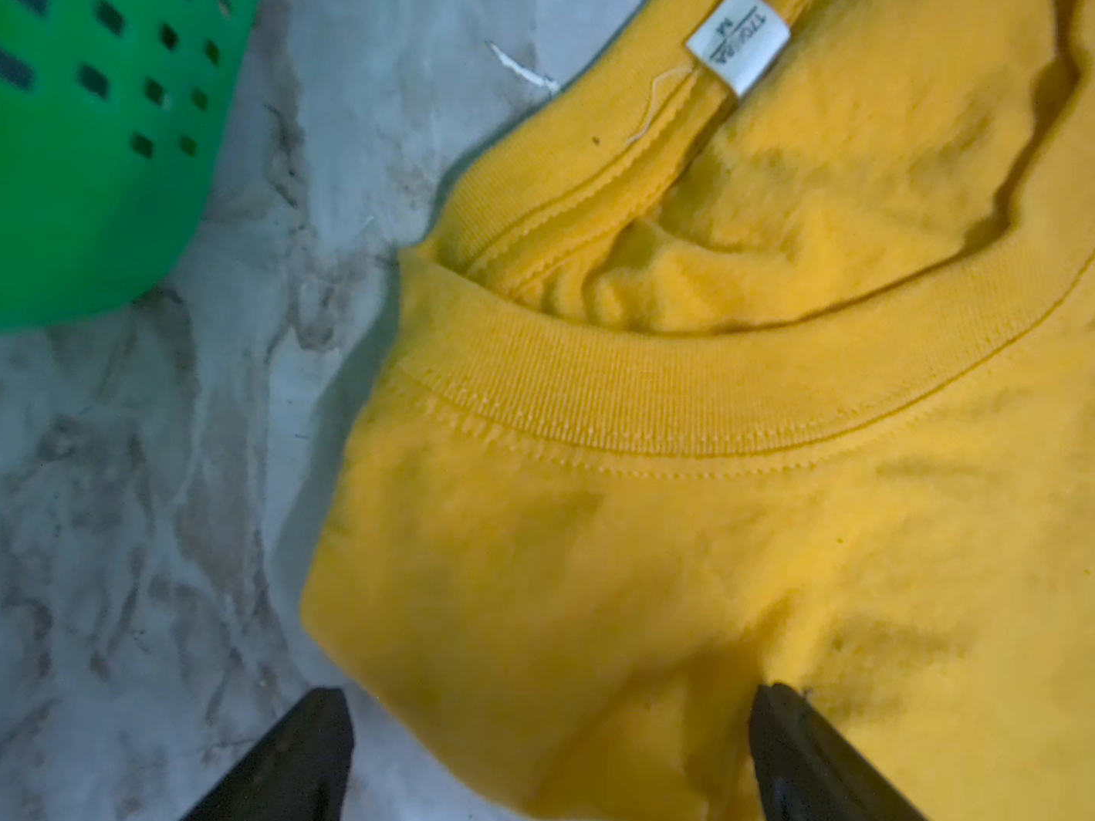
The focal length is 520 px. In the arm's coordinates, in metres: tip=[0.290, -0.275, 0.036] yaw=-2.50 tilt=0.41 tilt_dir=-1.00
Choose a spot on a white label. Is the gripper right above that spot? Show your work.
White label: at (742, 35)
Spot straight below the gripper: (556, 692)
Gap right in the picture ≈ 0.039 m
Gap up in the picture ≈ 0.118 m
Picture right, in the arm's axes = (cos(yaw), sin(yaw)) = (cos(-2.50), sin(-2.50)) = (-0.801, -0.598)
Picture up, in the arm's axes = (-sin(yaw), cos(yaw)) = (0.598, -0.801)
Move = gap right × picture right + gap up × picture up = 0.039 × (-0.801, -0.598) + 0.118 × (0.598, -0.801) = (0.039, -0.118) m
Goal = tip + move = (0.290, -0.275) + (0.039, -0.118) = (0.329, -0.393) m
Distance to move = √(0.039² + (-0.118)²) = 0.124 m
Lined up (within 0.02 m)? 0.124 ≥ 0.02, so no
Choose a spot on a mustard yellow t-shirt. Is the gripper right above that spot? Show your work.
Mustard yellow t-shirt: at (839, 402)
Spot straight below the gripper: (556, 692)
Gap right in the picture ≈ 0.055 m
Gap up in the picture ≈ 0.052 m
Picture right, in the arm's axes = (cos(yaw), sin(yaw)) = (cos(-2.50), sin(-2.50)) = (-0.801, -0.598)
Picture up, in the arm's axes = (-sin(yaw), cos(yaw)) = (0.598, -0.801)
Move = gap right × picture right + gap up × picture up = 0.055 × (-0.801, -0.598) + 0.052 × (0.598, -0.801) = (-0.013, -0.075) m
Goal = tip + move = (0.290, -0.275) + (-0.013, -0.075) = (0.277, -0.350) m
Distance to move = √((-0.013)² + (-0.075)²) = 0.076 m
Lined up (within 0.02 m)? 0.076 ≥ 0.02, so no
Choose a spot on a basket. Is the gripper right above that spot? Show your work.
Basket: at (32, 64)
Spot straight below the gripper: (556, 692)
Gap right in the picture ≈ -0.063 m
Gap up in the picture ≈ 0.092 m
Picture right, in the arm's axes = (cos(yaw), sin(yaw)) = (cos(-2.50), sin(-2.50)) = (-0.801, -0.598)
Picture up, in the arm's axes = (-sin(yaw), cos(yaw)) = (0.598, -0.801)
Move = gap right × picture right + gap up × picture up = -0.063 × (-0.801, -0.598) + 0.092 × (0.598, -0.801) = (0.105, -0.036) m
Goal = tip + move = (0.290, -0.275) + (0.105, -0.036) = (0.395, -0.311) m
Distance to move = √(0.105² + (-0.036)²) = 0.111 m
Lined up (within 0.02 m)? 0.111 ≥ 0.02, so no
